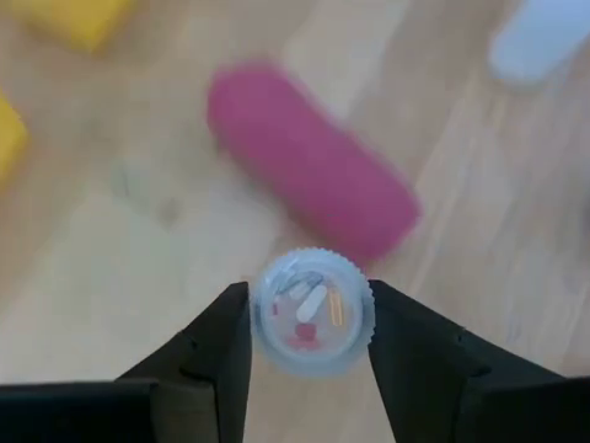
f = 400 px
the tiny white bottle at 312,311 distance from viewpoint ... 8.8cm
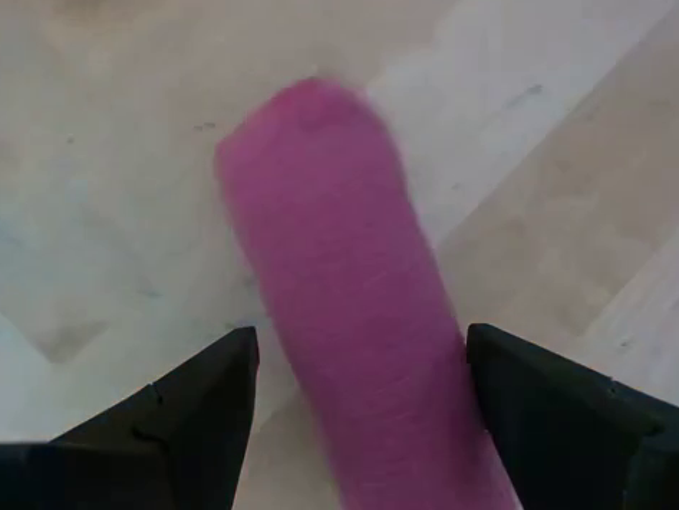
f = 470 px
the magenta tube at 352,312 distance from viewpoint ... 10.6cm
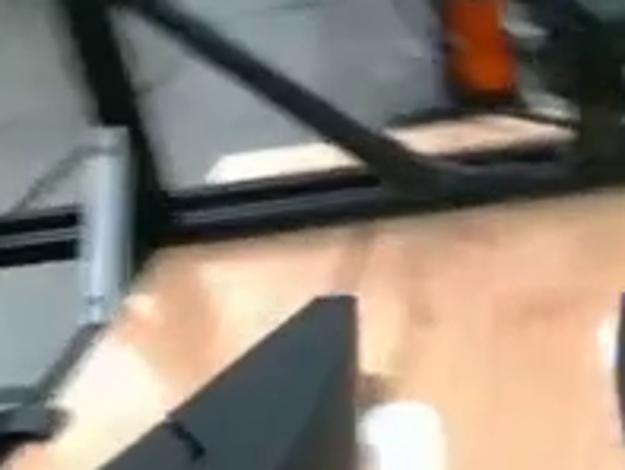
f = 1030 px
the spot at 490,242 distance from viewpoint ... 74.4cm
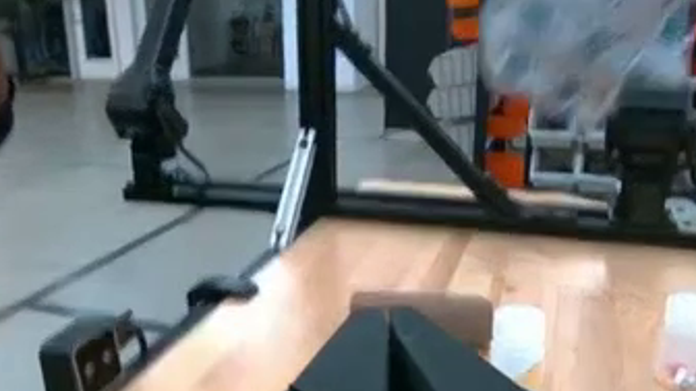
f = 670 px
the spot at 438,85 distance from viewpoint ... 280.8cm
